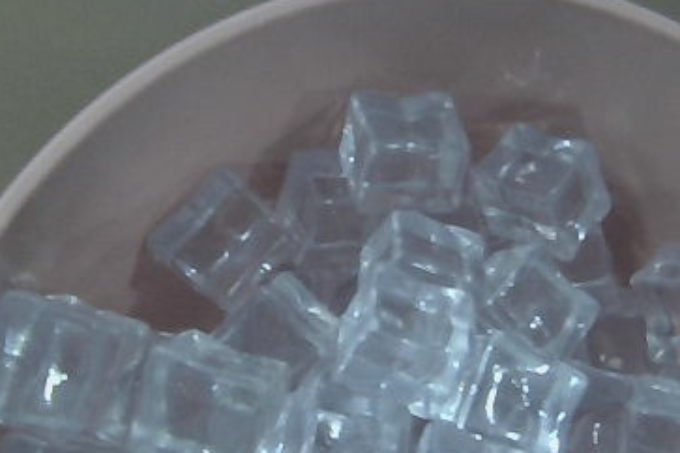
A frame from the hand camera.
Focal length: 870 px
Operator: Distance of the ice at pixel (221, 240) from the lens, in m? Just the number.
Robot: 0.197
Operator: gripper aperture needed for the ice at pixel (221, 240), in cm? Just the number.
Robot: 2.4
